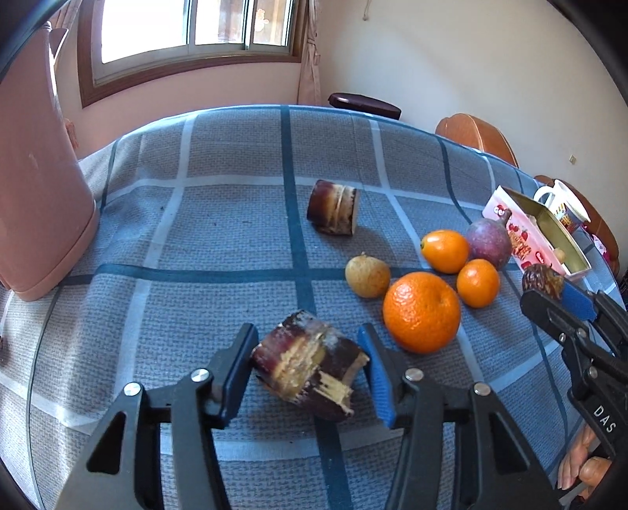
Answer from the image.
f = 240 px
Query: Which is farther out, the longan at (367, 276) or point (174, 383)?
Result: longan at (367, 276)
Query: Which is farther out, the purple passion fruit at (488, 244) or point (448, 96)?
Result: point (448, 96)
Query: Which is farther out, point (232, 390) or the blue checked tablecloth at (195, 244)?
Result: blue checked tablecloth at (195, 244)
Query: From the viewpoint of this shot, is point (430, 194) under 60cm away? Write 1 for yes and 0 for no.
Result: 1
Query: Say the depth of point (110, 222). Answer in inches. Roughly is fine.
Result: 7
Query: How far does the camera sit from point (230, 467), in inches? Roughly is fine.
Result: 3
